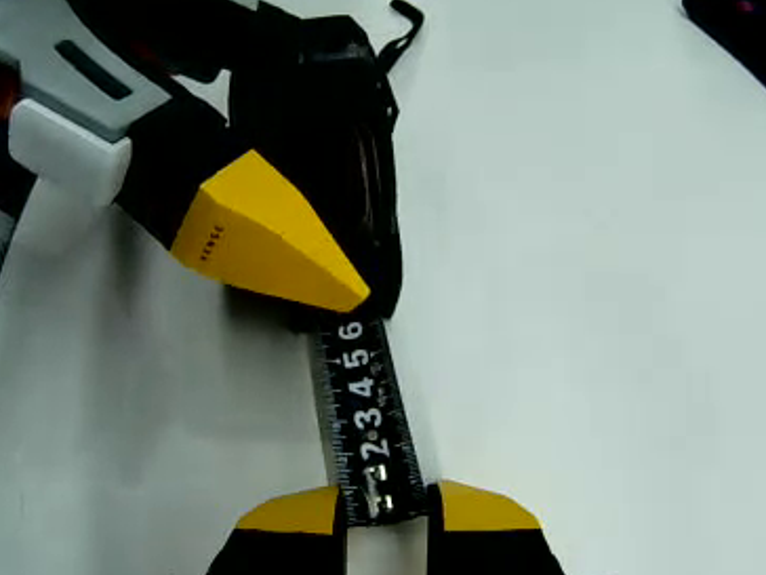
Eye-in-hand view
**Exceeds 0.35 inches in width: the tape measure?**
yes

